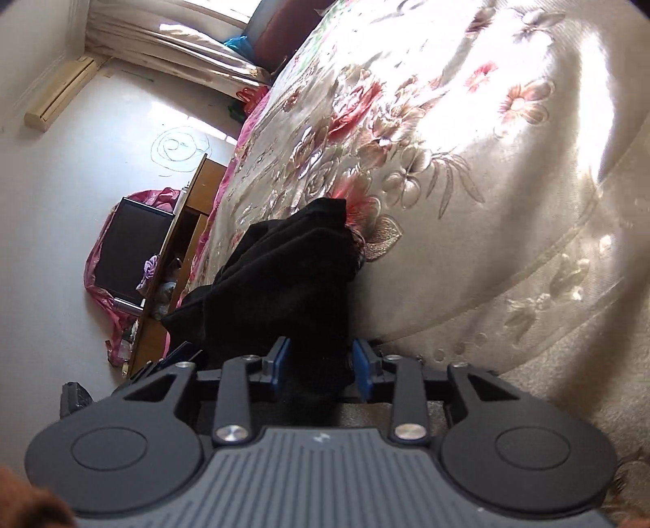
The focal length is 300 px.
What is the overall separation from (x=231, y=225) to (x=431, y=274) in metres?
0.48

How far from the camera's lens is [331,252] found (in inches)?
6.54

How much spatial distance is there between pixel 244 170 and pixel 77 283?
1576 millimetres

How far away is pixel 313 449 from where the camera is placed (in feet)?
0.17

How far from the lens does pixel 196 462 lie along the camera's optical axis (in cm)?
4.4

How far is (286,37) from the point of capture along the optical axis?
167.4cm

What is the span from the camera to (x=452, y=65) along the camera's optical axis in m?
0.16

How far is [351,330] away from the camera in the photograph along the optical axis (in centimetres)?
16.3

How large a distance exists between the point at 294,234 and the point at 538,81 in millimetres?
169

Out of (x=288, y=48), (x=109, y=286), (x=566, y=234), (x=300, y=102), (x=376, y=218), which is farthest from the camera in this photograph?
(x=288, y=48)

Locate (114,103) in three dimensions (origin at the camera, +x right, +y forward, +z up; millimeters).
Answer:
(-1693, 1778, 1394)

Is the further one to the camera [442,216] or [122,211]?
[122,211]

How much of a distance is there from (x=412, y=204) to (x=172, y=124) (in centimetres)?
256.9

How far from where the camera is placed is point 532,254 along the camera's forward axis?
0.09 m

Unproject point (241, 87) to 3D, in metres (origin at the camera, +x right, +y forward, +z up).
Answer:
(-0.620, 2.034, 1.467)

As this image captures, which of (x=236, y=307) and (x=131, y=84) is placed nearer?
(x=236, y=307)

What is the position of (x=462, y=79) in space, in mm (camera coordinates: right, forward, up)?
(90, 148, 122)

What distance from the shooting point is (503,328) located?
9.1 cm

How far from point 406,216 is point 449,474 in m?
0.14

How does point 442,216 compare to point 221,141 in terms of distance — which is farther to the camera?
point 221,141

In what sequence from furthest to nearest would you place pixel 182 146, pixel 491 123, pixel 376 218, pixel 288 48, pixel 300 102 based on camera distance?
pixel 182 146, pixel 288 48, pixel 300 102, pixel 376 218, pixel 491 123

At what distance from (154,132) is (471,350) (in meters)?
2.58

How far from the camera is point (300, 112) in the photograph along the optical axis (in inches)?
19.51
